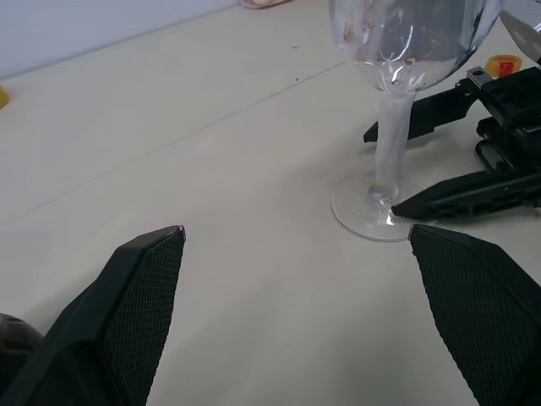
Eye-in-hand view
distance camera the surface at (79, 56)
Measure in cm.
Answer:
55.8 cm
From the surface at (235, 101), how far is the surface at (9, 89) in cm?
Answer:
36.9 cm
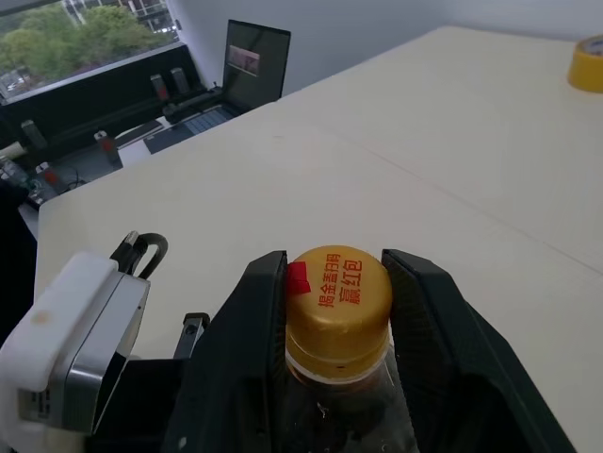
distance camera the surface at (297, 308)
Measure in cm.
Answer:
8.6 cm
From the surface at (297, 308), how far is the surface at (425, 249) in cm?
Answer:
24.6 cm
